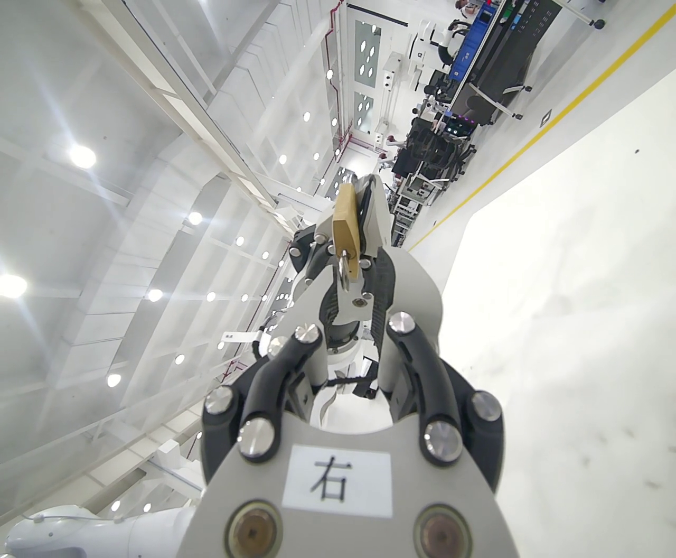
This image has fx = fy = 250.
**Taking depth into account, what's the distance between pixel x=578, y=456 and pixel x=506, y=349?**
159 mm.

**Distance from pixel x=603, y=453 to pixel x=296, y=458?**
269 mm.

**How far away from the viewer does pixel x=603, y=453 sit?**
181 mm.

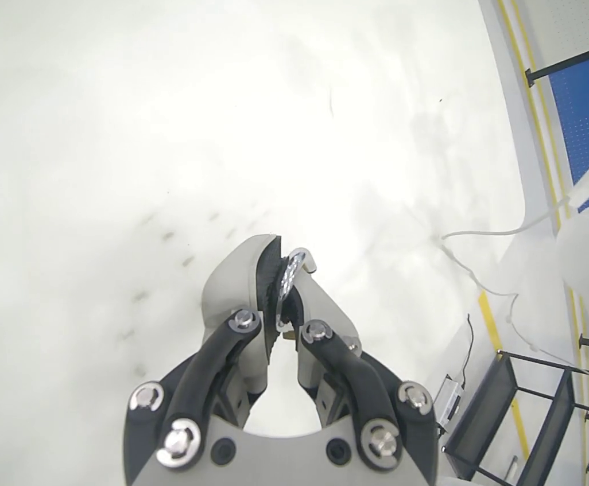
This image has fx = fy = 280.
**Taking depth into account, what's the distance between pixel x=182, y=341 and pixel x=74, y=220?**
84 mm.

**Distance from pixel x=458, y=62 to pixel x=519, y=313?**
2552 mm.

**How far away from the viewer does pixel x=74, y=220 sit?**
125 mm.

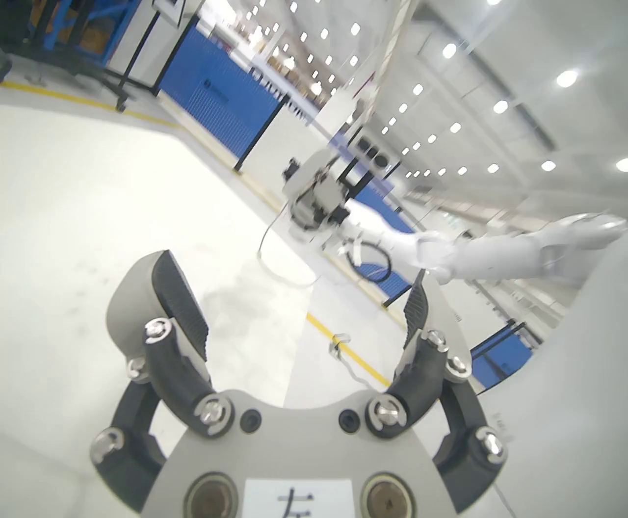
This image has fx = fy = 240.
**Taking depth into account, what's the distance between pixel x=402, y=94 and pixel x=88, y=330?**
7207 mm.

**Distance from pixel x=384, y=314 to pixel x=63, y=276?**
3669 mm.

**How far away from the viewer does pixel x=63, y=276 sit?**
220 mm.

